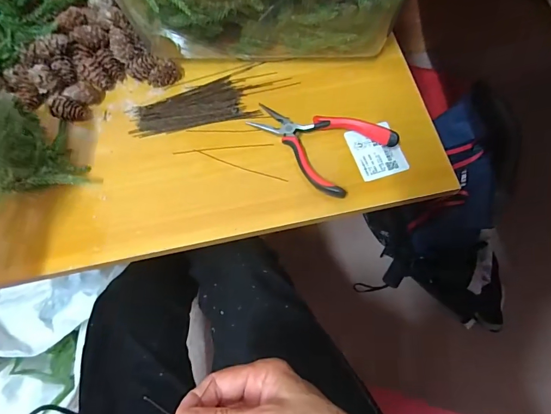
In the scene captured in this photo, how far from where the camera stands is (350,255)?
858 mm

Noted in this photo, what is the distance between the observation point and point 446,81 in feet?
3.607

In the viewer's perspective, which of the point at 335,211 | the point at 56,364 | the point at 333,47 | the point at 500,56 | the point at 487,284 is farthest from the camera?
the point at 500,56

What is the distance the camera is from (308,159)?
0.386m

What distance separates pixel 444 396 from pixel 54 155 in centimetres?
83.3

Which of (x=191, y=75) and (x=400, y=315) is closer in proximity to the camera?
(x=191, y=75)

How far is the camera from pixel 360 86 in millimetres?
415

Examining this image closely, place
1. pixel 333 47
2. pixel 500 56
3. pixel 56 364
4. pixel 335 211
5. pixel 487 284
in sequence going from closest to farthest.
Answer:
1. pixel 335 211
2. pixel 333 47
3. pixel 56 364
4. pixel 487 284
5. pixel 500 56

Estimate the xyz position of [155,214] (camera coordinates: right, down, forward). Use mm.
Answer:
(-116, 7, 370)

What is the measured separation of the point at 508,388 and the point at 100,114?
3.008ft

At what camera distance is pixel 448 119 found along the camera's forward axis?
2.490 feet

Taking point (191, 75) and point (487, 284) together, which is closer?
point (191, 75)

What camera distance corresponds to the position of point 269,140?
392mm

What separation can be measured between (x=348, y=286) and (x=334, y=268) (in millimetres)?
50

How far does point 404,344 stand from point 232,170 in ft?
2.082

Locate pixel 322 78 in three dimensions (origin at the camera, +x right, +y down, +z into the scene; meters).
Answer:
(0.052, -0.143, 0.420)

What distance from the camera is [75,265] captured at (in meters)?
0.343

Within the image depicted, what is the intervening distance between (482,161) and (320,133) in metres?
0.448

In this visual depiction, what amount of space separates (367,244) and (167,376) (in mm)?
555

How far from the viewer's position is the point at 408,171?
0.378 meters

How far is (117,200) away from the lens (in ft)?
1.220

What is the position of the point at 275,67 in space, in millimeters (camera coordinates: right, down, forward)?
(0, -156, 426)

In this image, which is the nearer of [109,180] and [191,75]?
[109,180]
